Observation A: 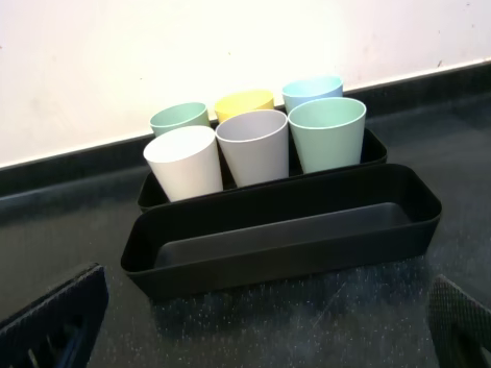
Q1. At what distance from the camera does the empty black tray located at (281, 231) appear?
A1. Roughly 338mm

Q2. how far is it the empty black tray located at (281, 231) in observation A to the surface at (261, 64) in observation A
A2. Roughly 250mm

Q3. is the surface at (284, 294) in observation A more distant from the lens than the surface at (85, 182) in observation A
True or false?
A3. False

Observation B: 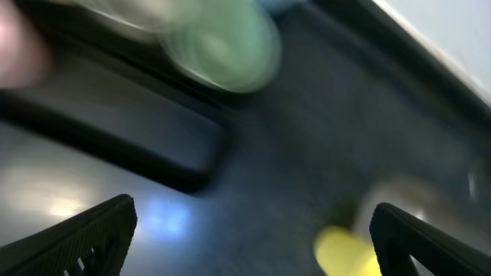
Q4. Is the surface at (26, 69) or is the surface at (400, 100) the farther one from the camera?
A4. The surface at (400, 100)

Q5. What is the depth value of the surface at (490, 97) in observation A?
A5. Roughly 476mm

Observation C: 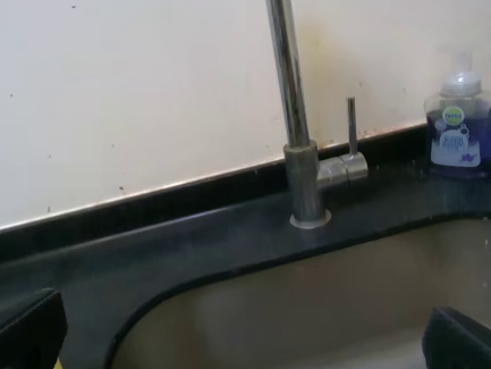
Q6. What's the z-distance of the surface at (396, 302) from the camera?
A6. Roughly 431mm

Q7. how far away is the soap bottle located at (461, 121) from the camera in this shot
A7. Roughly 446mm

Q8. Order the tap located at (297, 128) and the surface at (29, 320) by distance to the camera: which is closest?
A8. The surface at (29, 320)

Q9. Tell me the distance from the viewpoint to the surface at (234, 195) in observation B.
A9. Roughly 301mm

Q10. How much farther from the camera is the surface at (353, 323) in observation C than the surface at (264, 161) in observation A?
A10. 96mm

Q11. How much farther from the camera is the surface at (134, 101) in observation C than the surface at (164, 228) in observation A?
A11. 115mm

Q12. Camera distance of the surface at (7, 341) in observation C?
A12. Roughly 72mm

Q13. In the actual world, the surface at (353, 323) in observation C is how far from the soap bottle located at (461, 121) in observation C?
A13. Roughly 274mm

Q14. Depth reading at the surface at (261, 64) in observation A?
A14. Roughly 467mm

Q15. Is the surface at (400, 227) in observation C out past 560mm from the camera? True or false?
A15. False

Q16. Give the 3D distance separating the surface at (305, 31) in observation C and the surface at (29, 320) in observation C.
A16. Roughly 458mm

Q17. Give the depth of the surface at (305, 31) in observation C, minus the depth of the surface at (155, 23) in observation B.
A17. 221mm

